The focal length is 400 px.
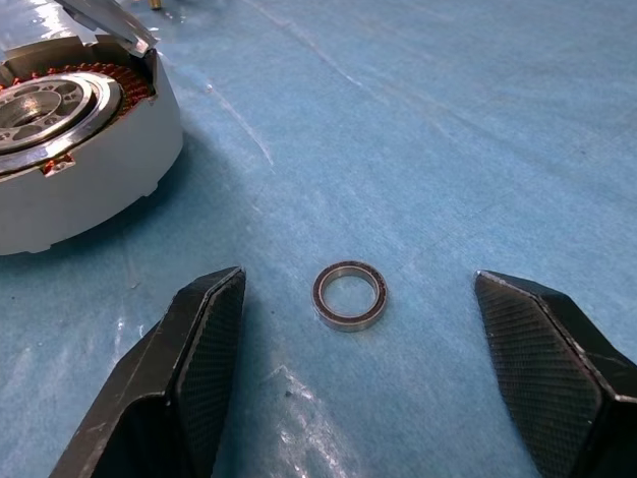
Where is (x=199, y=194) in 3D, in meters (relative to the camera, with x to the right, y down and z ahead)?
(-0.043, -0.016, 0.145)

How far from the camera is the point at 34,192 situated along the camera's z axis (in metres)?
0.11

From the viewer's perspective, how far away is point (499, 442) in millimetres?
86

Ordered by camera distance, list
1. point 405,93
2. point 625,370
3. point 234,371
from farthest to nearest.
point 405,93 → point 234,371 → point 625,370

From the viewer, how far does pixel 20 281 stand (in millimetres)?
127

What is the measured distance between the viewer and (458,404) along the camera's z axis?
92mm

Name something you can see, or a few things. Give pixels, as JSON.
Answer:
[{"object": "small dark-rimmed metal ring", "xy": [349, 295]}]

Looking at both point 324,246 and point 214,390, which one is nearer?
point 214,390

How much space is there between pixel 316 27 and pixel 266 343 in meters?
0.20

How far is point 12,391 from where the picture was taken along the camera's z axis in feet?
0.34

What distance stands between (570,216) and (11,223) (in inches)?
6.50

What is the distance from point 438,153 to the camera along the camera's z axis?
0.491 feet

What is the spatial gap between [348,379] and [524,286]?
4.6 cm

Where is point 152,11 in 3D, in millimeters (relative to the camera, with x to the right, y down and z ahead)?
(-113, -155, 270)

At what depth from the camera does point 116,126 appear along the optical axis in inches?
4.59

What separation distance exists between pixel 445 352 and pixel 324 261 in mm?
42

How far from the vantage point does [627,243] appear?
0.12 meters
